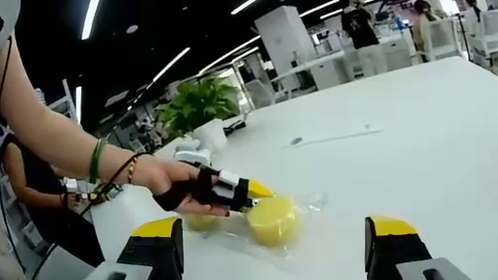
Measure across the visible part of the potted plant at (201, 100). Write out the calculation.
Actual size ~ 26.8 cm
Edge pixels: (188, 133), (212, 76)
Apparent size = sqrt((212 - 188)**2 + (133 - 76)**2) = 62 px
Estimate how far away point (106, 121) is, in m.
4.84
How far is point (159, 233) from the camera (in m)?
0.08
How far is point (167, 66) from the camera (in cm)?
506.8
